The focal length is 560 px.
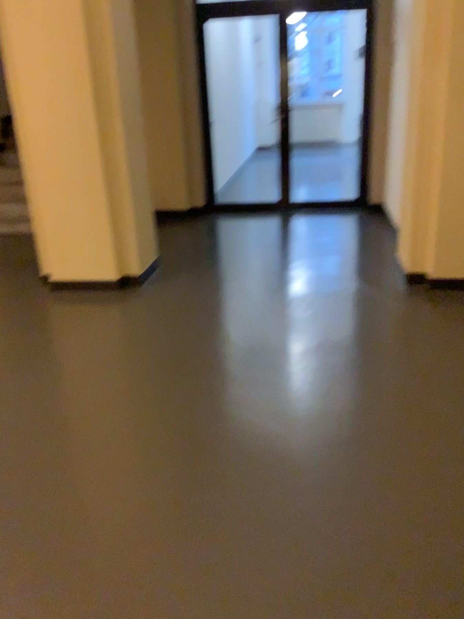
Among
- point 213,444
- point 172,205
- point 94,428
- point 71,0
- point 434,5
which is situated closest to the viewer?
point 213,444

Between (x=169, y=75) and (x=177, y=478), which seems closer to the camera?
(x=177, y=478)

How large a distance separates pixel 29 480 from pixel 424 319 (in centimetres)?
225

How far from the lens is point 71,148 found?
3958 mm

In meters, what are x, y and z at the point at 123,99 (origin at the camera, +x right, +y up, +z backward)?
(-0.75, 1.45, -3.79)

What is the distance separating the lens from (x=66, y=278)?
4.29 meters

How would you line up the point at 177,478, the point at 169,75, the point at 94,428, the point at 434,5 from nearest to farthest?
the point at 177,478
the point at 94,428
the point at 434,5
the point at 169,75

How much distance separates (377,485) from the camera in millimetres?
2062

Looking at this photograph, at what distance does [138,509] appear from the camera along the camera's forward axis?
2.02m

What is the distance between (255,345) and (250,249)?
157 centimetres

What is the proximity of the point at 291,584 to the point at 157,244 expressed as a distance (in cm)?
351

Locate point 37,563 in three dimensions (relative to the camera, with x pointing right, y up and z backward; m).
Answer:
(-0.63, -0.82, -1.82)

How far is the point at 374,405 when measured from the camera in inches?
98.3

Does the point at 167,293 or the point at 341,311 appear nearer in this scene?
the point at 341,311

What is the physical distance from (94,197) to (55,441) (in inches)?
85.9

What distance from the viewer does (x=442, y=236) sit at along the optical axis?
12.4ft

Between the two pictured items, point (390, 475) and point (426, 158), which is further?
point (426, 158)

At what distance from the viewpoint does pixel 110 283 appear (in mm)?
4249

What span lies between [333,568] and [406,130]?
2968mm

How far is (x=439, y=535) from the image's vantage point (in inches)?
72.8

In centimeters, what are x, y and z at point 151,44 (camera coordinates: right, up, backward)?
(-58, 193, -400)

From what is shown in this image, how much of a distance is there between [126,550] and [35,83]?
3.14 m

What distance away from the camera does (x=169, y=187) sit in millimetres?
4401
